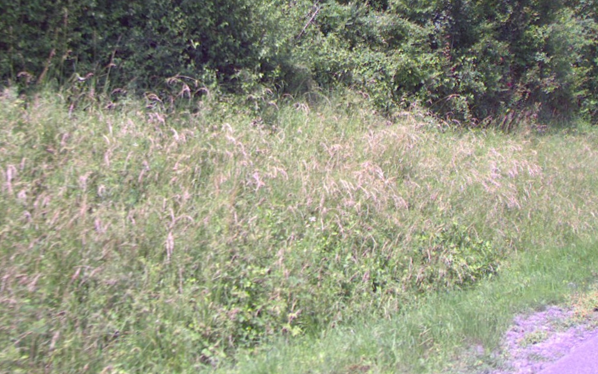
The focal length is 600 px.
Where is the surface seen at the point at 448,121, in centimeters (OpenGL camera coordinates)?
(295, 127, -1245)

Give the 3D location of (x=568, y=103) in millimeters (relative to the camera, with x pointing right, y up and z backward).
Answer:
(7830, 2401, -18699)

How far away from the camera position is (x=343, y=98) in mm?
10232

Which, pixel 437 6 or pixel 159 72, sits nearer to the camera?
pixel 159 72

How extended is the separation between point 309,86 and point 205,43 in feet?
7.58

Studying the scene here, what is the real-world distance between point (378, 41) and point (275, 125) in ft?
15.6

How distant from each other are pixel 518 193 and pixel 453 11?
3938 mm

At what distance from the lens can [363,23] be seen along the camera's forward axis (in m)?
12.1

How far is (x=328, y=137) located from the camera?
8.57 meters

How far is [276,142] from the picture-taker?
311 inches

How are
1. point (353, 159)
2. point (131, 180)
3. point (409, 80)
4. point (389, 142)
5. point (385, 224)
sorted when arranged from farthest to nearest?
point (409, 80) > point (389, 142) > point (353, 159) > point (385, 224) > point (131, 180)

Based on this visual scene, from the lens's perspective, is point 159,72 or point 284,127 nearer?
point 159,72

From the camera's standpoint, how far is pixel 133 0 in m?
7.41

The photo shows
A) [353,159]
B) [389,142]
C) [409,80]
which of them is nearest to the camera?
[353,159]

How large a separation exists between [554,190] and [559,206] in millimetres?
614

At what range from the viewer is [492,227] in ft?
29.8

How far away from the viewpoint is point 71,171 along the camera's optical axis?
5.20m

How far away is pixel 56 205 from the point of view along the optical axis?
14.2 ft

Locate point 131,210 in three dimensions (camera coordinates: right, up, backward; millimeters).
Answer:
(-1416, -195, -4975)

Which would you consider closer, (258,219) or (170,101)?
(258,219)

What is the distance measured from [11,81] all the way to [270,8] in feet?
12.8

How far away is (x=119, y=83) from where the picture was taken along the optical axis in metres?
7.09

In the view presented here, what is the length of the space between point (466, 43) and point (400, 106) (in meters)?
2.63
